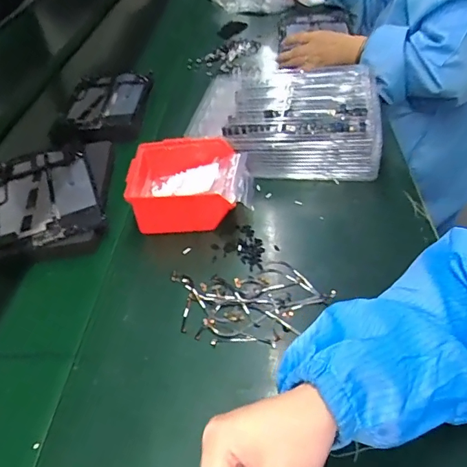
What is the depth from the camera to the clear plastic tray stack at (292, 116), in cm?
69.2
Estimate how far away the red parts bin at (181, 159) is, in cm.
58.7
